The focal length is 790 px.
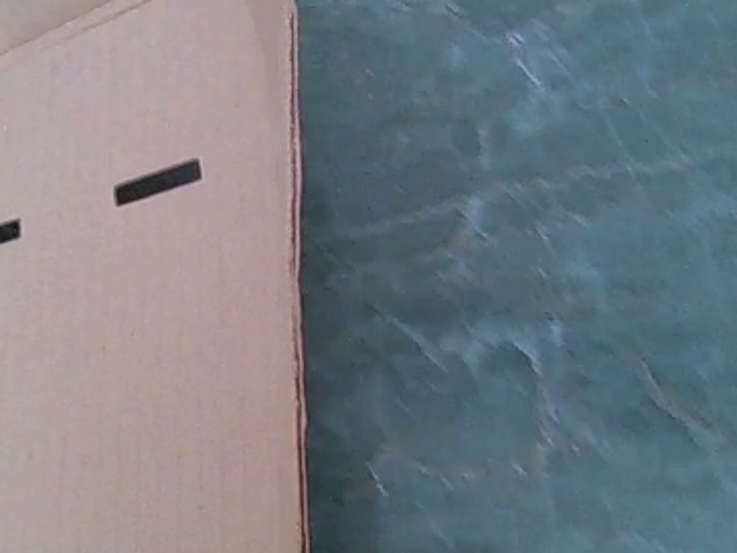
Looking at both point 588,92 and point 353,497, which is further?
point 588,92

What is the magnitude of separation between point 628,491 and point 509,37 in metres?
0.106

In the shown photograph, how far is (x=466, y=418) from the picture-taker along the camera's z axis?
0.157 m

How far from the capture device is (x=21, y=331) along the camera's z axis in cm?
16.0

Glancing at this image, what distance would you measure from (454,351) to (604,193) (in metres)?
0.047

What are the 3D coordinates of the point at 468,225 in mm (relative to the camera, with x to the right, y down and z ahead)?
(21, -10, 173)

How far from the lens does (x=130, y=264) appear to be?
0.159 metres

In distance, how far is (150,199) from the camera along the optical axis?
162 millimetres

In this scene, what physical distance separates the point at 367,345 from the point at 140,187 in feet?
0.189

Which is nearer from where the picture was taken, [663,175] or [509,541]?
[509,541]

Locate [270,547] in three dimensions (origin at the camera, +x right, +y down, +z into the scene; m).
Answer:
(-0.017, 0.046, 0.130)

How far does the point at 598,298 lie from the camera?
16.5 centimetres

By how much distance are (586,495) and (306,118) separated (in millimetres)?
103

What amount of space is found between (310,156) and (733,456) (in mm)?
107

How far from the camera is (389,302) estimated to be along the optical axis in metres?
0.168

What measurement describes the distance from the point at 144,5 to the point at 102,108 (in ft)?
0.084

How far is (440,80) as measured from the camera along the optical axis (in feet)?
0.619

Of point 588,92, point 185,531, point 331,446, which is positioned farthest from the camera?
point 588,92

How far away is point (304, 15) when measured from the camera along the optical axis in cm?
20.0

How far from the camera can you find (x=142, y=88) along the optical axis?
0.564 ft

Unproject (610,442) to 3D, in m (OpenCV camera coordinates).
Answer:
(0.046, 0.032, 0.153)

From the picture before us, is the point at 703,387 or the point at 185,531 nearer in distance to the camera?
the point at 185,531

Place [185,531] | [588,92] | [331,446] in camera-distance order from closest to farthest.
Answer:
[185,531] < [331,446] < [588,92]
